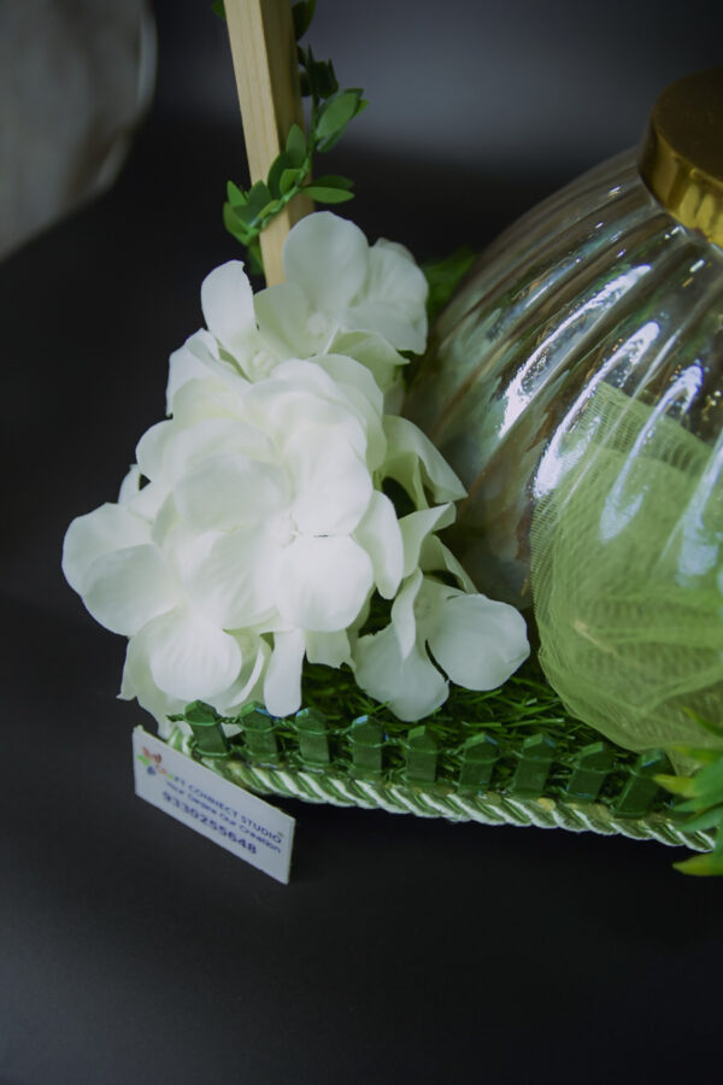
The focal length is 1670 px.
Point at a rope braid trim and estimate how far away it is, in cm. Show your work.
Position in the image: (448, 803)
Edge pixels: (169, 740), (709, 837)
Span in the image = √((709 - 169)² + (837 - 740)²) = 549 px
Physical span ≈ 17.3 cm
Depth = focal length × physical span / span in the image = 1670 × 17.3 / 549 = 52.6 cm
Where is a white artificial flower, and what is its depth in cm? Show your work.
Position in the image: (291, 502)
Edge pixels: (272, 711), (323, 212)
Span in the image = √((323 - 272)² + (711 - 212)²) = 502 px
Physical span ≈ 14.6 cm
Depth = focal length × physical span / span in the image = 1670 × 14.6 / 502 = 48.6 cm
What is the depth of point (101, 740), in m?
0.594
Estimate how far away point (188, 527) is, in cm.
47.9
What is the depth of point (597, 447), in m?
0.484
